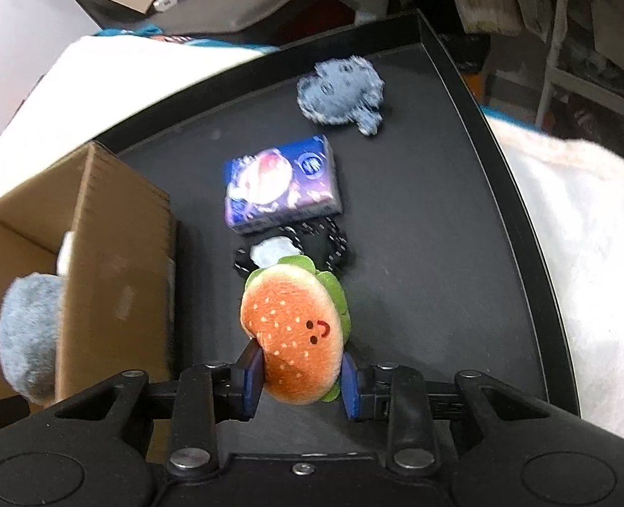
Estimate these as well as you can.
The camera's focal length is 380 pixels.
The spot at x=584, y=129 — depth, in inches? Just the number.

21.1

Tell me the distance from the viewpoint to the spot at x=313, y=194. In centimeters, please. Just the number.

21.1

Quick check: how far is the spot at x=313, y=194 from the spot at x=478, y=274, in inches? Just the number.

4.0

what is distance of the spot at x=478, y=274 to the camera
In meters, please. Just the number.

0.187

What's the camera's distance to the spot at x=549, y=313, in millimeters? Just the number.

149

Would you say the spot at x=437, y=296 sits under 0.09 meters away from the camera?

No

